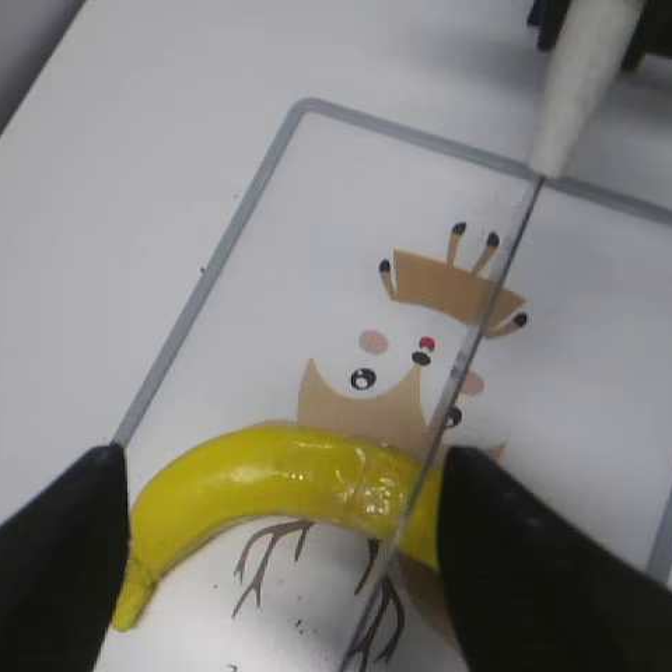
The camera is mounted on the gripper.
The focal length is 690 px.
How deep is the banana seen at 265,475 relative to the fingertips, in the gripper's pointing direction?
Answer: 4.7 in
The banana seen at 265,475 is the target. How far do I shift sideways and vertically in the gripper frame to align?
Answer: left by 0.2 in and down by 2.9 in
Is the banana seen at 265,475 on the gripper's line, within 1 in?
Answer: no
